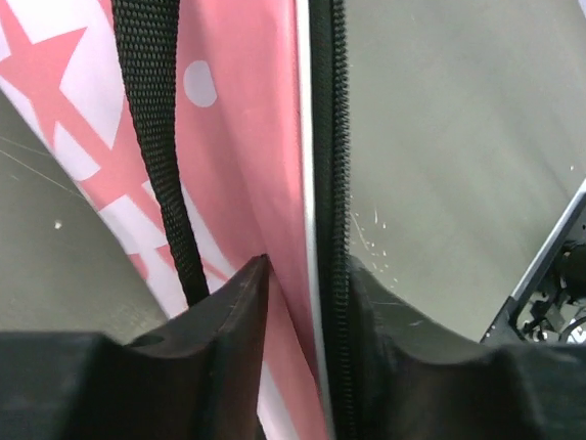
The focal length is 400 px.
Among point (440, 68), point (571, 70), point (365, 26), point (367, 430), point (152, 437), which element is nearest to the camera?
point (152, 437)

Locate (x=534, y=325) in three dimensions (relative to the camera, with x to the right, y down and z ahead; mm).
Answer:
(245, 107, 398)

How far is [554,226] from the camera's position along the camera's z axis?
42.7 centimetres

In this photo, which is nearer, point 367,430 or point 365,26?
point 367,430

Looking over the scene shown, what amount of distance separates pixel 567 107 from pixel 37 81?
0.504 meters

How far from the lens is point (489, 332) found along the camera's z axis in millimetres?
380

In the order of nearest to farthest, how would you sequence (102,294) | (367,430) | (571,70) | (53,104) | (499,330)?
(367,430) < (53,104) < (102,294) < (499,330) < (571,70)

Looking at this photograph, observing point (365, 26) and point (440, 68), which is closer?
point (365, 26)

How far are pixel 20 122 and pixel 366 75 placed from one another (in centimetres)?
24.2

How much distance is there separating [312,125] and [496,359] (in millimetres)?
78

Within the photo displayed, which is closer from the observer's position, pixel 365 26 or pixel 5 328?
pixel 5 328

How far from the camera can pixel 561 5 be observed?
43.8 cm

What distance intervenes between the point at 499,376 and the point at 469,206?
14.33 inches

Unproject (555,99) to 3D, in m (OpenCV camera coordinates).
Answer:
(0.292, -0.134, 0.431)

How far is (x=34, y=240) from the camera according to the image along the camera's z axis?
22.4 centimetres

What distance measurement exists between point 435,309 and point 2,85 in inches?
13.67

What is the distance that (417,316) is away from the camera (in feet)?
0.296

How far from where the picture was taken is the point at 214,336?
7.9cm

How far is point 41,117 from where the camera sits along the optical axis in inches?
8.56

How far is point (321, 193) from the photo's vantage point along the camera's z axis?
110mm

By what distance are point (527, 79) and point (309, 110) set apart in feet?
1.338

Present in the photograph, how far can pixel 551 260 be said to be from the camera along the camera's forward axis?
0.411 metres

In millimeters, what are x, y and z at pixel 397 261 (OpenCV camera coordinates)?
(87, 35, 333)
